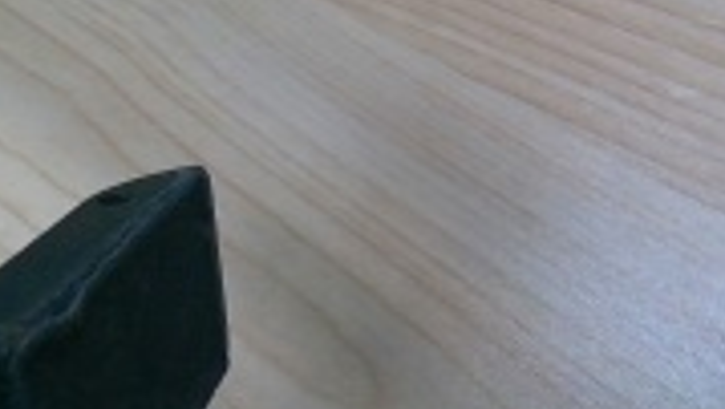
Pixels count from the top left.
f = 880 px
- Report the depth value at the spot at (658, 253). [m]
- 0.117 meters
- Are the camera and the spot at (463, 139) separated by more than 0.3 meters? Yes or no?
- no
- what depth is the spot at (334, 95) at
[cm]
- 13.8 centimeters
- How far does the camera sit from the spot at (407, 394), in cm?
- 11.3 centimeters
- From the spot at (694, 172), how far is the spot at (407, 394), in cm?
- 5.2 centimeters
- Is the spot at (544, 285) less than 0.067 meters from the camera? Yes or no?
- no
